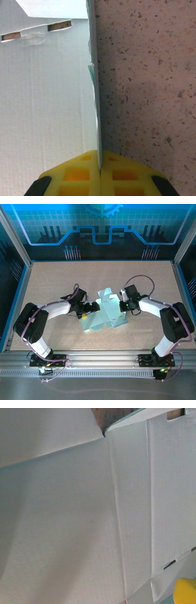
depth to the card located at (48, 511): 10.2 centimeters
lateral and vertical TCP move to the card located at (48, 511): Left: 2.0 centimeters and up: 3.1 centimeters
